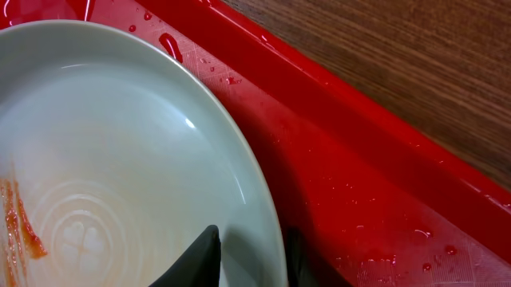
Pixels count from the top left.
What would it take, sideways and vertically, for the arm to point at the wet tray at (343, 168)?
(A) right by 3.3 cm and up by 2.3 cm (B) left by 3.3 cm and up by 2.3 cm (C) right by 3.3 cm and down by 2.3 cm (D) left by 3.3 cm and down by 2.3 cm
(A)

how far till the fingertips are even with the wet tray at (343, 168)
1.1 cm.

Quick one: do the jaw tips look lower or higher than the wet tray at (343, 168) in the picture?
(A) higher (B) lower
(B)

